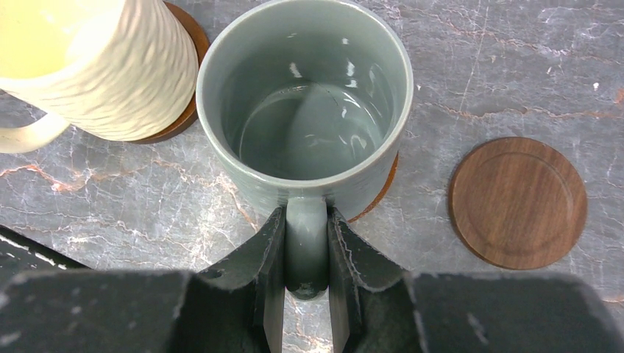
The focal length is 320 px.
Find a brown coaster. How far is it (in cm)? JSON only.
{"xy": [516, 191], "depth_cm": 21.3}
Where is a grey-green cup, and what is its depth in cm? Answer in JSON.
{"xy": [306, 80], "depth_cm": 18.2}
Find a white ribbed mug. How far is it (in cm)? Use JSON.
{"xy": [98, 56], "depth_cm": 14.6}
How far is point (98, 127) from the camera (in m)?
0.194
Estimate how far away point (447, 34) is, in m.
0.232
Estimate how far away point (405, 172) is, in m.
0.225
